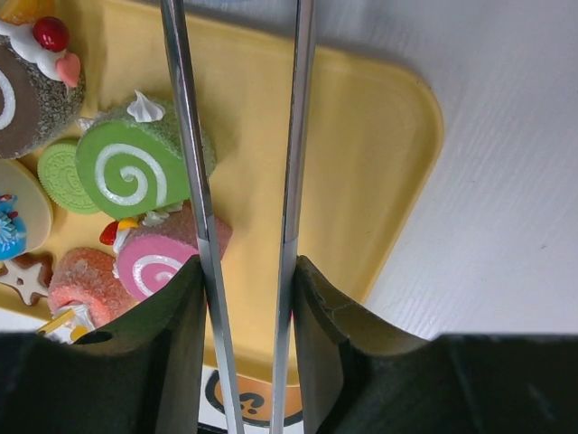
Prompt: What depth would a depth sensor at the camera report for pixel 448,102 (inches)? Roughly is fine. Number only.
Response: 7

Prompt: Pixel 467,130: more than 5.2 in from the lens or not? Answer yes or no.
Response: yes

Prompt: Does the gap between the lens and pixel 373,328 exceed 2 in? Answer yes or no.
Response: yes

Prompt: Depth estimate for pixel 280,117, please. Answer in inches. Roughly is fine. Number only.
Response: 7

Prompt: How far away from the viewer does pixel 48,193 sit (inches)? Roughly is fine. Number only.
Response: 8

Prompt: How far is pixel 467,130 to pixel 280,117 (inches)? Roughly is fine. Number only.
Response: 3

